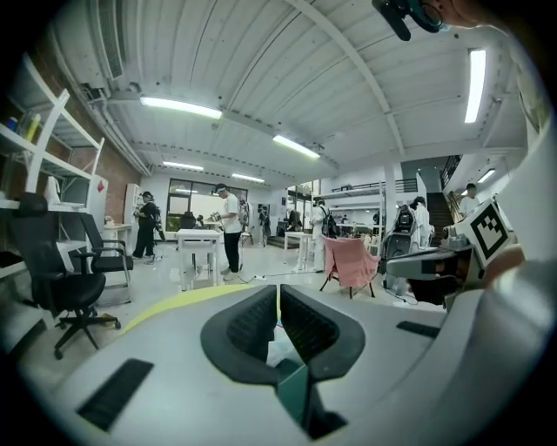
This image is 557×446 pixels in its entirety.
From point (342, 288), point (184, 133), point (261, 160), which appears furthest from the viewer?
point (261, 160)

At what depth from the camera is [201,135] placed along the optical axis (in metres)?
2.678

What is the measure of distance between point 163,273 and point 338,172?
5.527 metres

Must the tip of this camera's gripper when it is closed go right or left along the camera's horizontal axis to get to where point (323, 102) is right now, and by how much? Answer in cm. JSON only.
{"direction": "right", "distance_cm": 76.6}

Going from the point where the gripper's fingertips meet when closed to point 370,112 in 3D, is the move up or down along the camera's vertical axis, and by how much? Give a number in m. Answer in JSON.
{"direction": "up", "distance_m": 2.055}

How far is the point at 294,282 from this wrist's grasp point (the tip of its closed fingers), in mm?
2362

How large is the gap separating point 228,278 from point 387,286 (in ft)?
9.474

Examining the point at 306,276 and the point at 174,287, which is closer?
the point at 174,287

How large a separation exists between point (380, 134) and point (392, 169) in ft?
3.828

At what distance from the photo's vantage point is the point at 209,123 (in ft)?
7.496

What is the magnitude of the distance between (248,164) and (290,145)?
2377 mm

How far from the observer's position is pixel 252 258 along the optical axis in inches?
140.64

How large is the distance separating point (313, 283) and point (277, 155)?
11.908 feet

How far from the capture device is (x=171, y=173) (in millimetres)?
4290

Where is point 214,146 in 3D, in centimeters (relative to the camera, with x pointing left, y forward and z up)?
(180.7, 327.5, 211.7)

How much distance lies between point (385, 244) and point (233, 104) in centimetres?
442.6

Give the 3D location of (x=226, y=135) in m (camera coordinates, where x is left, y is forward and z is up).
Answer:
(1.254, 2.794, 2.096)

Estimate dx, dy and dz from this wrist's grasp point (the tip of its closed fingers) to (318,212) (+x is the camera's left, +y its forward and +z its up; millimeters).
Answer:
(-871, 2719, 249)

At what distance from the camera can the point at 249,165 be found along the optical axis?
14.910ft

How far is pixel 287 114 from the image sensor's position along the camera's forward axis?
2.140 metres

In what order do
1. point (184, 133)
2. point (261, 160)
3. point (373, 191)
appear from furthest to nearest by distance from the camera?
point (261, 160)
point (373, 191)
point (184, 133)

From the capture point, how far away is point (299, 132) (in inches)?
106.22

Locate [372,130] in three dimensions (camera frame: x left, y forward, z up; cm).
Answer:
(-207.3, 218.6, 198.7)

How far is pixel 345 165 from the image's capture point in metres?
3.980

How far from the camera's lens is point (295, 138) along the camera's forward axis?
2.911 metres

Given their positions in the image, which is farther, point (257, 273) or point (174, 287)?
point (257, 273)
